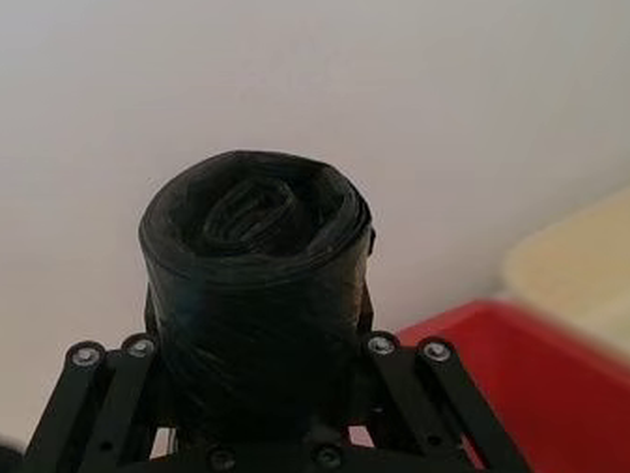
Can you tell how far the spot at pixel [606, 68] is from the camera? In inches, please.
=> 21.2
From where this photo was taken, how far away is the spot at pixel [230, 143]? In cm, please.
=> 41.8
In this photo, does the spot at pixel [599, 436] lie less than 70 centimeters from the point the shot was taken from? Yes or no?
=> yes
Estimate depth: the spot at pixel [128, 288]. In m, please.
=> 0.426
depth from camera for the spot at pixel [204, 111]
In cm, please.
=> 40.0
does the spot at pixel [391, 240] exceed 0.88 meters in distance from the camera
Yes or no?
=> no
